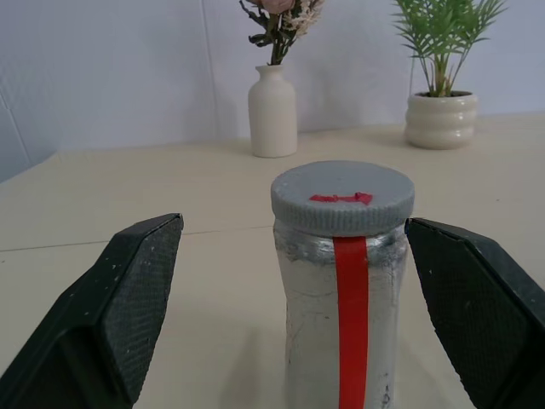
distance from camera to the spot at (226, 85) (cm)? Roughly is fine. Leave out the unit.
68
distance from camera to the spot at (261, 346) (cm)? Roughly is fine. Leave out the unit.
19
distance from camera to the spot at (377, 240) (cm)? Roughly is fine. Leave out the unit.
9
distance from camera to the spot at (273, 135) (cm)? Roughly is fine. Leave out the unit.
56
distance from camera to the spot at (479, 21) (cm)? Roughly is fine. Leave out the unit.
46
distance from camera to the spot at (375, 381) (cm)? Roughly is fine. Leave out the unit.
11
